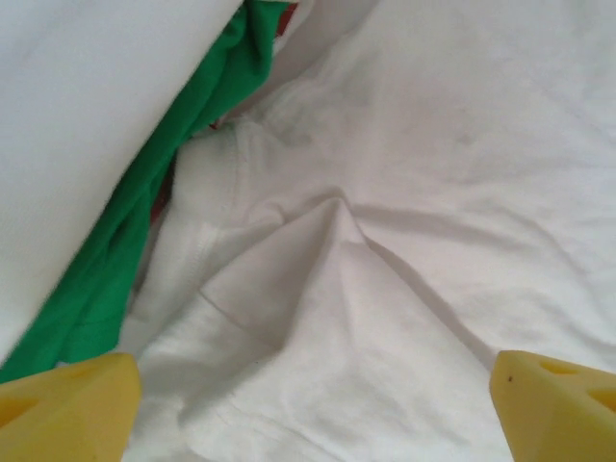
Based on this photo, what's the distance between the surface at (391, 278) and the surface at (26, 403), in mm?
149 millimeters
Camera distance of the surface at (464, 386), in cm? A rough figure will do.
19 centimeters
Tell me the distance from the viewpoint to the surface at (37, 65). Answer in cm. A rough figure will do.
9 centimeters
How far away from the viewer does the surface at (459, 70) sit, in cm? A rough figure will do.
19 centimeters
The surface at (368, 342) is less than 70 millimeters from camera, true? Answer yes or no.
No
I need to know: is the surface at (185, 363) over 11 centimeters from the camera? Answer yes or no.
Yes
